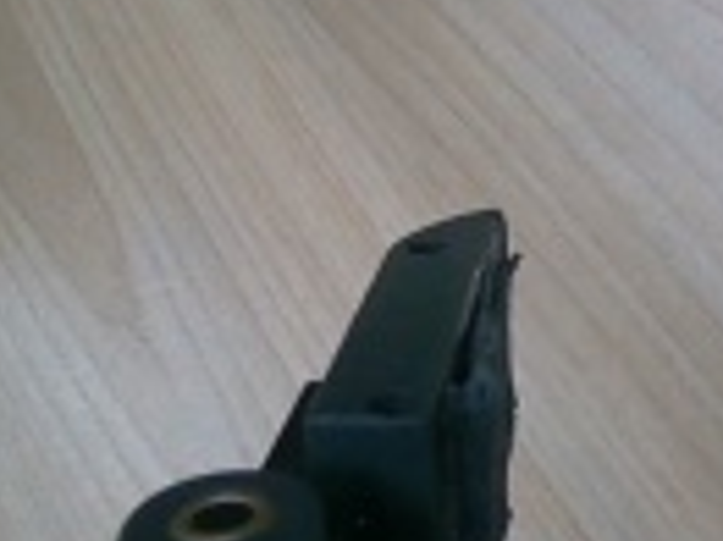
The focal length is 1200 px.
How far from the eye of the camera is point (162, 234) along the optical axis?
7.93 inches

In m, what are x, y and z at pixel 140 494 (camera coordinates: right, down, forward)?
(-0.031, 0.033, 0.188)

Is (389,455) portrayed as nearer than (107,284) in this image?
Yes

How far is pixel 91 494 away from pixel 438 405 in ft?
0.412

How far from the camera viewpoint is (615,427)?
17.0cm

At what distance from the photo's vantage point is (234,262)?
0.643 ft

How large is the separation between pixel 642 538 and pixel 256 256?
74mm

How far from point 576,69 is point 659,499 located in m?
0.070

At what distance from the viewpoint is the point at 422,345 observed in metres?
0.082

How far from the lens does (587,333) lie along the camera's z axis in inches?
6.92

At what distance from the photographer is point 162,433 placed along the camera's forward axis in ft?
0.624

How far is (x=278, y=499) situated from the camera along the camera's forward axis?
0.073 metres

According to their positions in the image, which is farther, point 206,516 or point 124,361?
point 124,361

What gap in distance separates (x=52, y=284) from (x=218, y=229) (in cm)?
2.7

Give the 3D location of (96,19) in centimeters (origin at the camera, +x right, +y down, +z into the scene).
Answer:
(-4.4, -4.3, 21.9)

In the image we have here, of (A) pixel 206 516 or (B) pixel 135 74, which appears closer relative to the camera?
(A) pixel 206 516

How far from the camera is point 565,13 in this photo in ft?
0.635

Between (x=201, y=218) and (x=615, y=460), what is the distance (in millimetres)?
77

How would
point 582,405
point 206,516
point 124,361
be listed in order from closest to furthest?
point 206,516 < point 582,405 < point 124,361

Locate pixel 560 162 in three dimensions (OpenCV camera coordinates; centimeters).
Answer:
(3.1, -1.7, 18.6)

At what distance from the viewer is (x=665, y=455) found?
6.56 inches

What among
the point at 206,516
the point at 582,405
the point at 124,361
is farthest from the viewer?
the point at 124,361

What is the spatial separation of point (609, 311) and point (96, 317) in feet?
0.262
